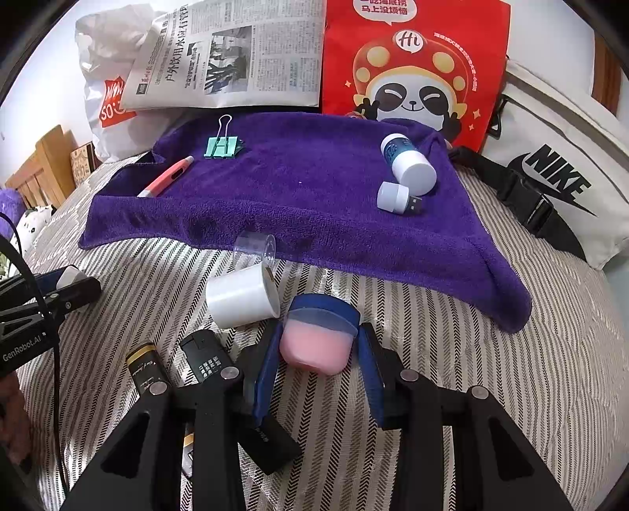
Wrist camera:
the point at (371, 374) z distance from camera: 0.084 m
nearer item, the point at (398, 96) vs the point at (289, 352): The point at (289, 352)
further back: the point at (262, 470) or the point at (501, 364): The point at (501, 364)
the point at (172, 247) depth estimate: 0.162 m
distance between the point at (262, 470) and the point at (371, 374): 0.068 m
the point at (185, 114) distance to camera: 0.294 m
